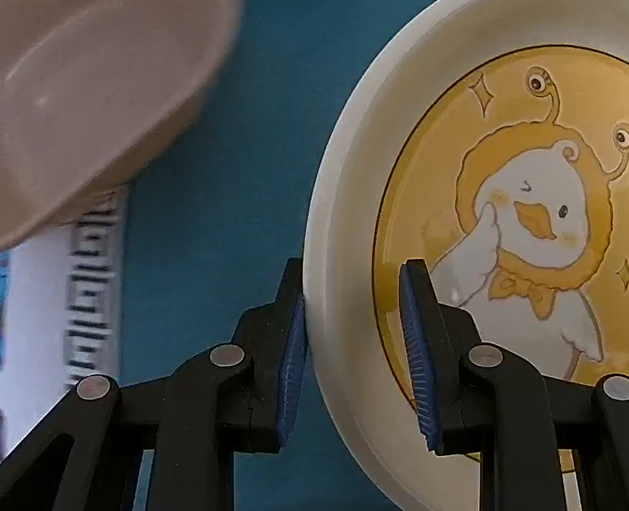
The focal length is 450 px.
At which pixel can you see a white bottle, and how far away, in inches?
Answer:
I don't see any white bottle in this image.
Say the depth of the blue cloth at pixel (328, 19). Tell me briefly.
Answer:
Roughly 8.1 inches.
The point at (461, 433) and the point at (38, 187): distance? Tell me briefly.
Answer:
Roughly 8.0 inches.
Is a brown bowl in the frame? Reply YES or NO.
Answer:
YES
